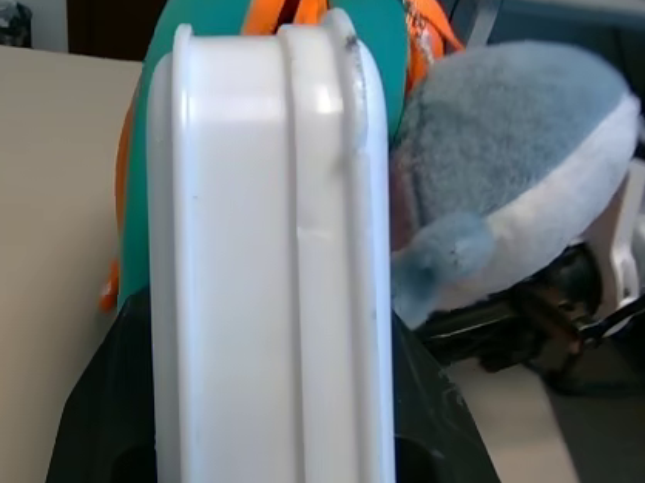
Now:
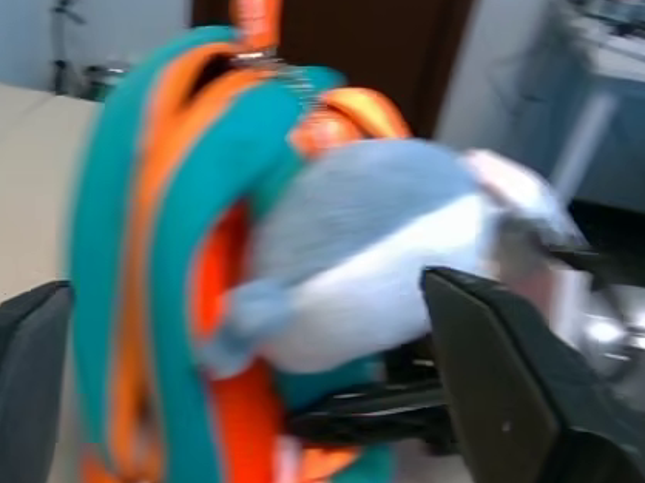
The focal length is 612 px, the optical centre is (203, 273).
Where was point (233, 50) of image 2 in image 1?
out of view
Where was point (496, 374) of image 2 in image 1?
on the gripper
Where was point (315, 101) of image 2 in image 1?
[398, 10]
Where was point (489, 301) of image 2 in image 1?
on the gripper
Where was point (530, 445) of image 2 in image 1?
on the gripper
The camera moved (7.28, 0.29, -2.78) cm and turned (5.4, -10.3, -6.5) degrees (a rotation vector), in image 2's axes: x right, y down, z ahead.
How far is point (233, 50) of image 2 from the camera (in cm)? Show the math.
Match in image 1: out of view, so can't triangulate
Depth by eye ≈ 23.8 cm
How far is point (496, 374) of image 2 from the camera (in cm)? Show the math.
Match in image 1: it moves with the camera, so can't triangulate
Depth by eye ≈ 9.2 cm
